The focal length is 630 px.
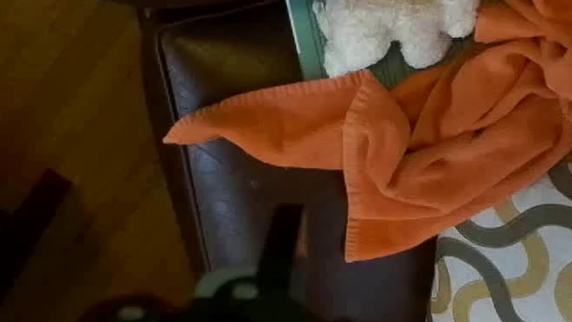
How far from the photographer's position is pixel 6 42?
1102mm

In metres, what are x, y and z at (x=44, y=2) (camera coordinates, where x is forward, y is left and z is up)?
(1.083, 0.391, 0.260)

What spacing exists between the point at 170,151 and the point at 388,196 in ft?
0.84

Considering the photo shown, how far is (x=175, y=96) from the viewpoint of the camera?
0.70m

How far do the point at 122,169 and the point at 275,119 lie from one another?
611 mm

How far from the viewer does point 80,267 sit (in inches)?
49.29

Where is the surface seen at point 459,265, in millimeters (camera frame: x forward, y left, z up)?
(694, -193, -117)

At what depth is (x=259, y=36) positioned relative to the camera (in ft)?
2.27

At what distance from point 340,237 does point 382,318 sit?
5.32 inches

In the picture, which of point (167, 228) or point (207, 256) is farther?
point (167, 228)

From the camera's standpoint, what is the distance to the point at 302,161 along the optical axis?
2.169 ft

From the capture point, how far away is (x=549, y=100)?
0.62 m

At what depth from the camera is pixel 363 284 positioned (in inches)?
31.12

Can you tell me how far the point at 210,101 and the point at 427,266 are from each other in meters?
0.33

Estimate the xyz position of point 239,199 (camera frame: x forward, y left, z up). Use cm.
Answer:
(74.9, 5.3, -4.5)

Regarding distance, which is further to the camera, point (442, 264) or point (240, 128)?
point (442, 264)

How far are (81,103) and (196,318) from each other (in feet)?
3.58

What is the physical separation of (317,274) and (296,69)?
0.26 meters

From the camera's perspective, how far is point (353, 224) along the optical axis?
0.74 m

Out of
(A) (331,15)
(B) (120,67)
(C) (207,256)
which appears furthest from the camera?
(B) (120,67)

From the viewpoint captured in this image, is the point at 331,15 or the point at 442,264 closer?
the point at 331,15

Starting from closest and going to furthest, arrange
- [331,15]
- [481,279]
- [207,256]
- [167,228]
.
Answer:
1. [331,15]
2. [481,279]
3. [207,256]
4. [167,228]

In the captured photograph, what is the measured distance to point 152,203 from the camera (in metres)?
1.22
